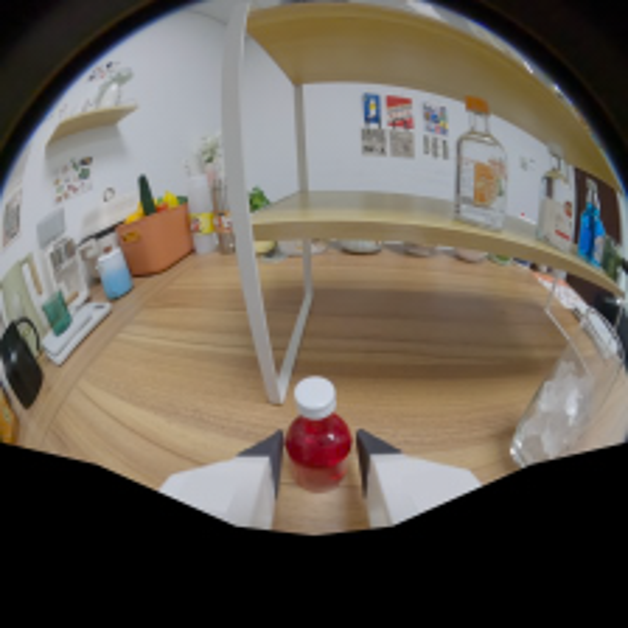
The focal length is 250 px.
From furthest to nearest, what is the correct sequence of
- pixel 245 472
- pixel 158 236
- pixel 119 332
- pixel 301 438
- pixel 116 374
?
pixel 158 236, pixel 119 332, pixel 116 374, pixel 301 438, pixel 245 472

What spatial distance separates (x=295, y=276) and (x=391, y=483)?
0.404 meters

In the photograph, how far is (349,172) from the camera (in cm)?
161.0

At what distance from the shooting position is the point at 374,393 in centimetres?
21.7

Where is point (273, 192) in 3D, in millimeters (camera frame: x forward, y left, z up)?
(1763, 325, 988)

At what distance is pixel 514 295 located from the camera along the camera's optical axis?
0.363 m

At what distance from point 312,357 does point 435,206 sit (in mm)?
200

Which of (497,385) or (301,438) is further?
(497,385)

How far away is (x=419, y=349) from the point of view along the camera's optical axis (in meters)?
0.264

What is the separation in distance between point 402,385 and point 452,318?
0.520ft

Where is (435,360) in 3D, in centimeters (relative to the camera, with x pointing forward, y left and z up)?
(24.7, -13.6, -5.0)

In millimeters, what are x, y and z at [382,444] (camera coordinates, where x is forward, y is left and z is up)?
(104, -33, -63)

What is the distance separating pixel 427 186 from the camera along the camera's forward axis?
156.1 cm

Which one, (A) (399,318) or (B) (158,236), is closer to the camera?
(A) (399,318)

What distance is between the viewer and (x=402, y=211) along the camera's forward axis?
147mm

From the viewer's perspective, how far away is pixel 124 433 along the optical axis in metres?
0.165

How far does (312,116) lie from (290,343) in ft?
6.183

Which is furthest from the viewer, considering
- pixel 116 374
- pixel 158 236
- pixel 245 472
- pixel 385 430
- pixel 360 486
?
pixel 158 236

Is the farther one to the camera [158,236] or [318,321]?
[158,236]

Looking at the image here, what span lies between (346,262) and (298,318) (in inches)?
8.93

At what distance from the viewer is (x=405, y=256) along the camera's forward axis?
52.2 centimetres

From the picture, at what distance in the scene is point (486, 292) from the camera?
1.223 ft

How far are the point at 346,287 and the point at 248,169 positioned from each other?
1.800m
